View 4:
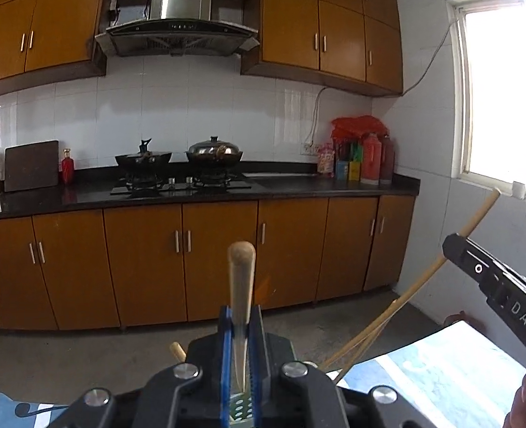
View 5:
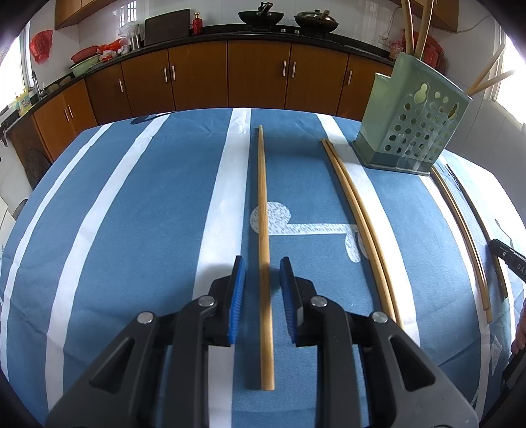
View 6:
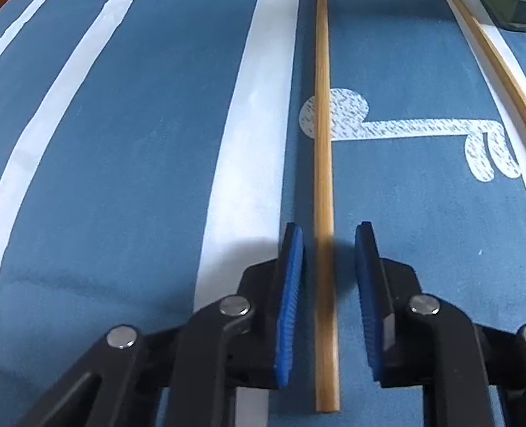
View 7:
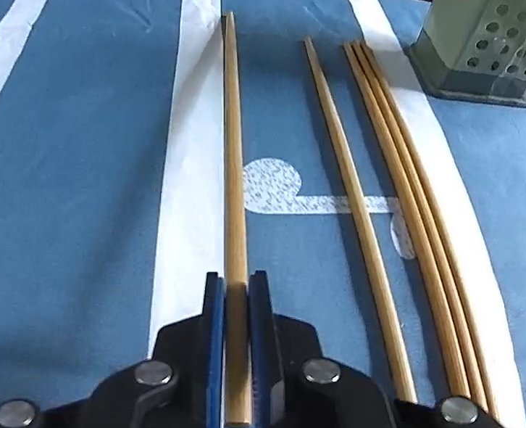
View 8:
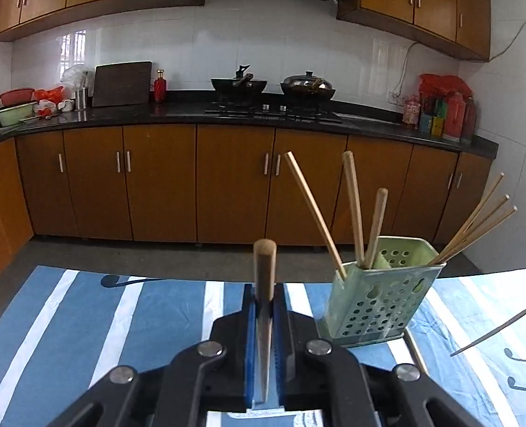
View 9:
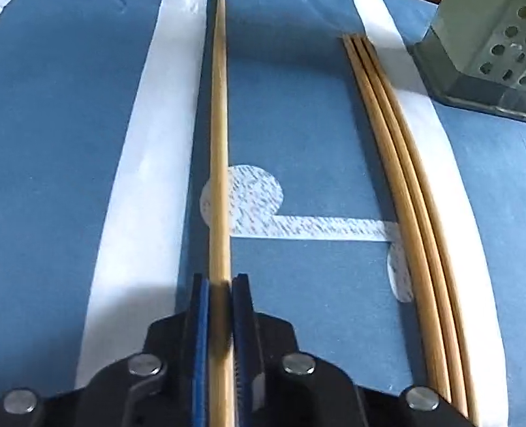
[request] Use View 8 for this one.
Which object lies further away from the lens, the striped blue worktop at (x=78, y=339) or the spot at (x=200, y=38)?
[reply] spot at (x=200, y=38)
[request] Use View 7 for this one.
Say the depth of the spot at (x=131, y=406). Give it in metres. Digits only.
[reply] 0.07
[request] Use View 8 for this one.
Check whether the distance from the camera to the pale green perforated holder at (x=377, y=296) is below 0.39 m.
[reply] Yes.
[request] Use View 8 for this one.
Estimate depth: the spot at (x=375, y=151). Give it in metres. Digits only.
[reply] 1.41
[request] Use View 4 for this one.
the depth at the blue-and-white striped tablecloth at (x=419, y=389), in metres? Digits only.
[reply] 0.42
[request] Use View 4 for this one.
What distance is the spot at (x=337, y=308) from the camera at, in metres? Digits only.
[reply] 1.77
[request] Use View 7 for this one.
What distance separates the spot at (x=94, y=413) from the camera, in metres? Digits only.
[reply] 0.07
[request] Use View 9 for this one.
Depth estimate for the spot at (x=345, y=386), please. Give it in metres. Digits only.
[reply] 0.07
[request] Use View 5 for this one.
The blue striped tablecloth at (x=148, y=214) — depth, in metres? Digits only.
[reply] 0.15
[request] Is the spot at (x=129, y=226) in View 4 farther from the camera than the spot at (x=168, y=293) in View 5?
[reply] Yes.
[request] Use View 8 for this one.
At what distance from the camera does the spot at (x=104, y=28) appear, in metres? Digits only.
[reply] 1.44
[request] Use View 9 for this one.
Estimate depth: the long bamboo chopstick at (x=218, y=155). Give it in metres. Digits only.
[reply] 0.15
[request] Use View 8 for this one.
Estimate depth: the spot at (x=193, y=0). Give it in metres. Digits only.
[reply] 1.35
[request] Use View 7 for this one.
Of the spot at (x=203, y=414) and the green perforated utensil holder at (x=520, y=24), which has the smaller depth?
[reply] spot at (x=203, y=414)
